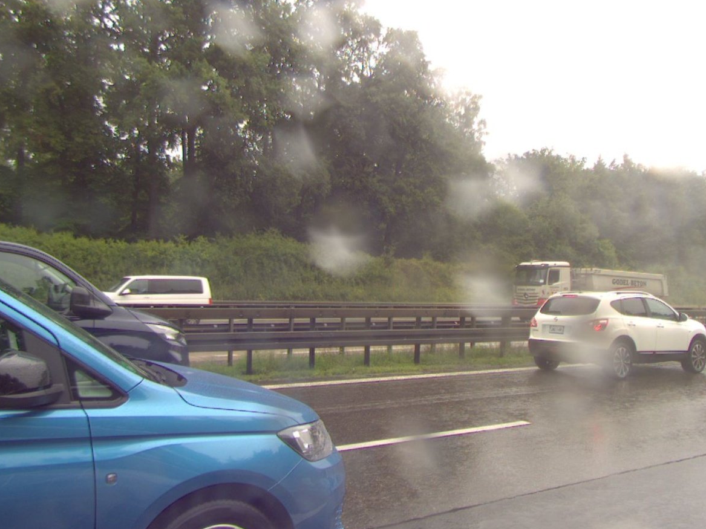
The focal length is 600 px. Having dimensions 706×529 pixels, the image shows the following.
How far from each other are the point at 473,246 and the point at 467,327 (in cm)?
5695

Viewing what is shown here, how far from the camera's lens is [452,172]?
6076cm

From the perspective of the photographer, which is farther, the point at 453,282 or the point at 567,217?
the point at 567,217

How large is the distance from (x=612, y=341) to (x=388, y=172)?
157 ft

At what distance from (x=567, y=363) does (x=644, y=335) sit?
73.2 inches

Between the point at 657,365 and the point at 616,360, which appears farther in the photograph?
the point at 657,365

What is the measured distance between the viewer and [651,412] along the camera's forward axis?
1169cm

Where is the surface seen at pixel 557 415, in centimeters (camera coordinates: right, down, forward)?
(371, 264, 1093)

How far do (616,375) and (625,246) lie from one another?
78.1 metres

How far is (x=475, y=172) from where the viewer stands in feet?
217

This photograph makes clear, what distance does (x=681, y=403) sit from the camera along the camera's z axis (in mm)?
12045

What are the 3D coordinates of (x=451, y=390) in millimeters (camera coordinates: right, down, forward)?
(2167, 2685, 13211)

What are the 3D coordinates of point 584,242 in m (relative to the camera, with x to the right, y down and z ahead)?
(27.94, -2.58, 74.07)

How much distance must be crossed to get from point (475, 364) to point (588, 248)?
70422mm

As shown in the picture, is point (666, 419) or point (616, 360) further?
point (666, 419)

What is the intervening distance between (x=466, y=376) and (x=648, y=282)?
29.1 metres

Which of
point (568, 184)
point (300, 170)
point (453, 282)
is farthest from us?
point (568, 184)

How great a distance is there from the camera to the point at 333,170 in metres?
52.1

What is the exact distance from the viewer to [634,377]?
11.2m

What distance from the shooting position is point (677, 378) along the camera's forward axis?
12.2 meters

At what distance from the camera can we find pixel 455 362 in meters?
12.4

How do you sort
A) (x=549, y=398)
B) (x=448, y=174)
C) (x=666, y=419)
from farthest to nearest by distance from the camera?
(x=448, y=174)
(x=666, y=419)
(x=549, y=398)

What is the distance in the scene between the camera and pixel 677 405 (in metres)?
12.1
